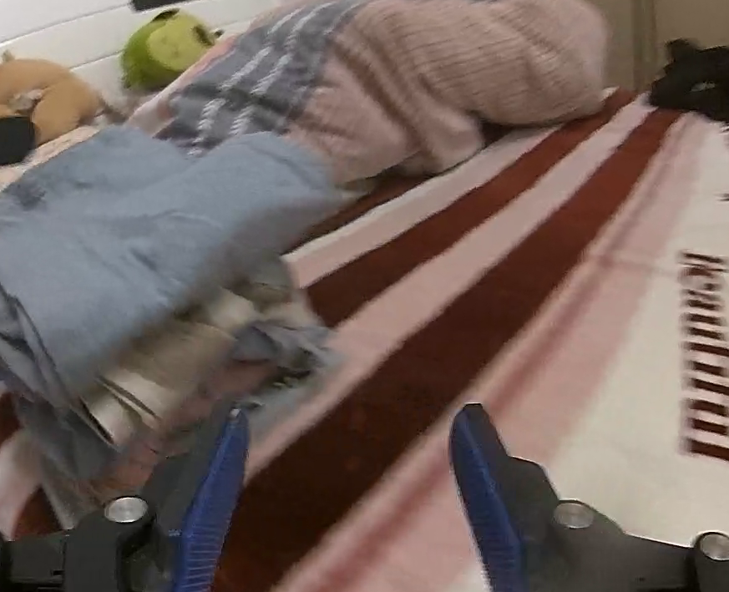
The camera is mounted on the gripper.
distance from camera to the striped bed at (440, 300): 443 mm
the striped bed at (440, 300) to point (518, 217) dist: 196 mm
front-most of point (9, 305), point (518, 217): Point (9, 305)
